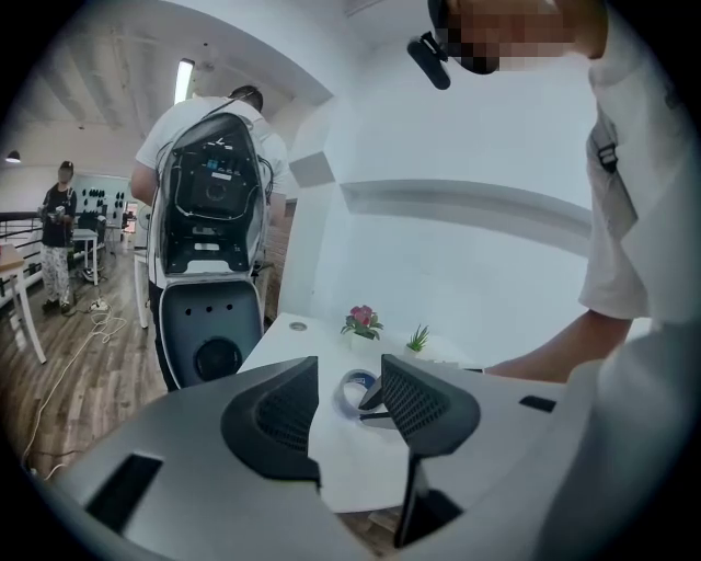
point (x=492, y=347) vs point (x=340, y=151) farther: point (x=340, y=151)
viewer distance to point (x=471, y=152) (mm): 537
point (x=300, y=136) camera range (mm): 975
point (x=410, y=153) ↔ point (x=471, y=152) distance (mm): 301
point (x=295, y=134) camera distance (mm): 1493
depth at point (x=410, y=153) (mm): 707
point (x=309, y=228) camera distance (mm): 1100
